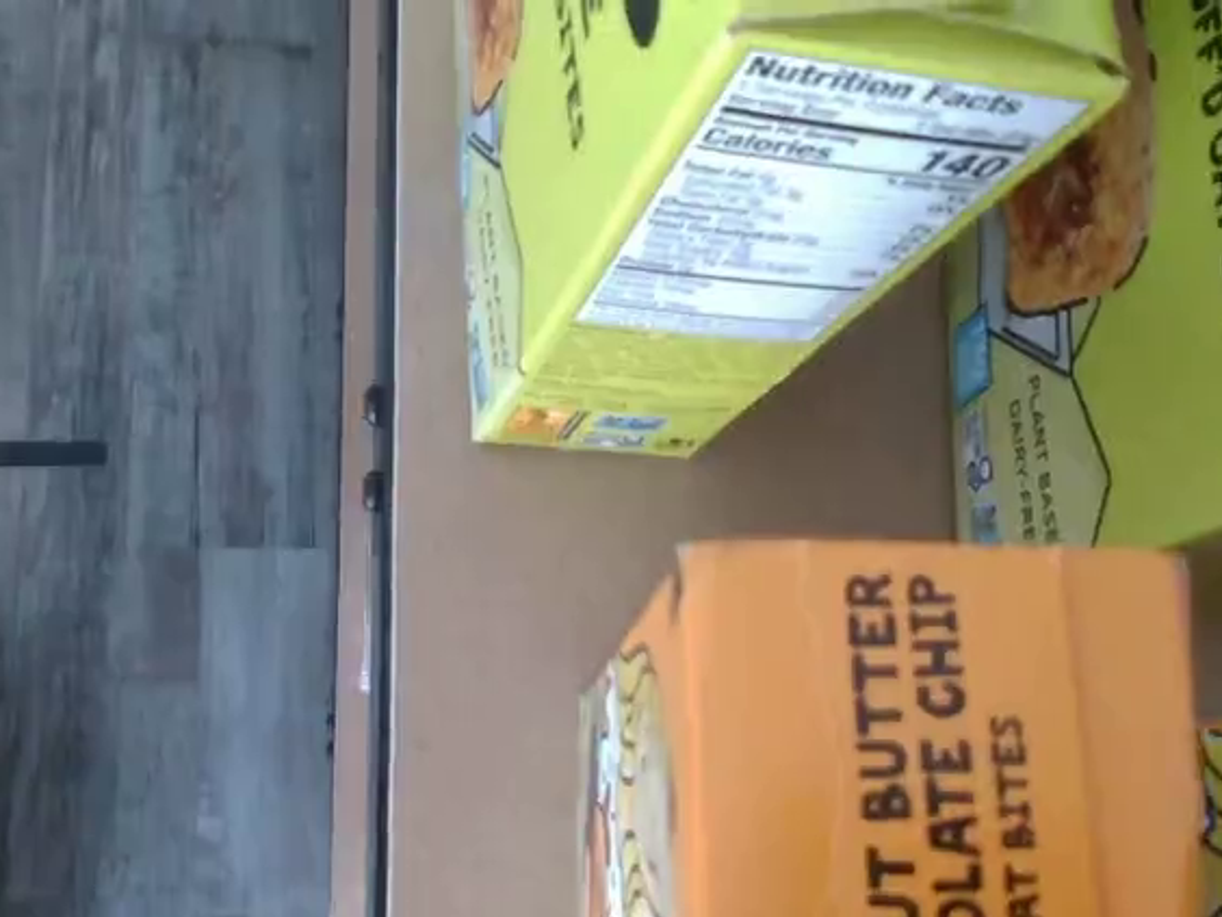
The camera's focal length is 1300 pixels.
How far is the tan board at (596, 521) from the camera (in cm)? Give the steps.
Physical span ≈ 12.3 cm
Edge pixels: (397, 519), (951, 526)
Span in the image = √((951 − 397)² + (526 − 519)²) = 554 px
Distance = focal length × physical span / span in the image = 1300 × 12.3 / 554 = 28.9 cm
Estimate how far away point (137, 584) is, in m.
0.966
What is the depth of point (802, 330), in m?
0.213
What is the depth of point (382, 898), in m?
0.264
